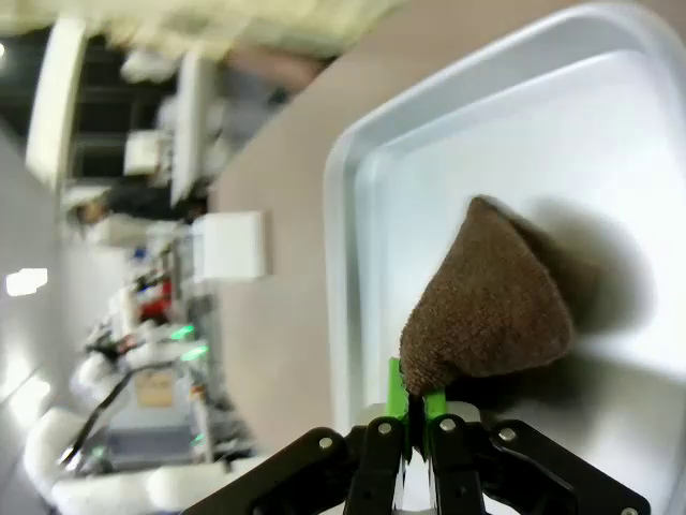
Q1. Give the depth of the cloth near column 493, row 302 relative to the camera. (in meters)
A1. Roughly 0.125 meters.

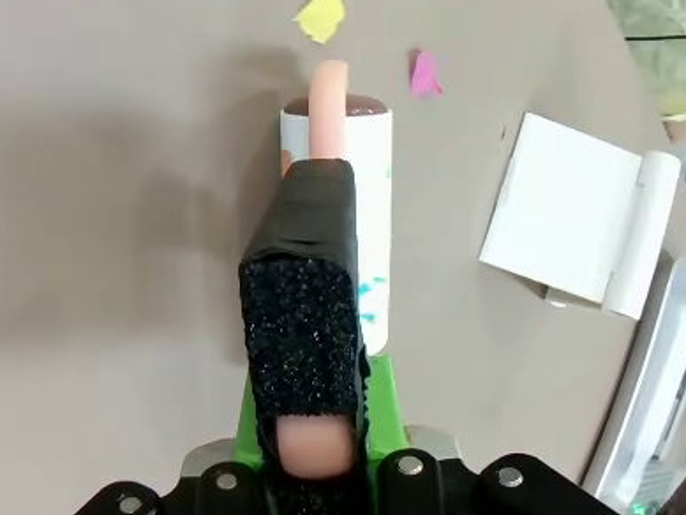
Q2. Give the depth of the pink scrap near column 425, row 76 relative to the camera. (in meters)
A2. Roughly 0.315 meters.

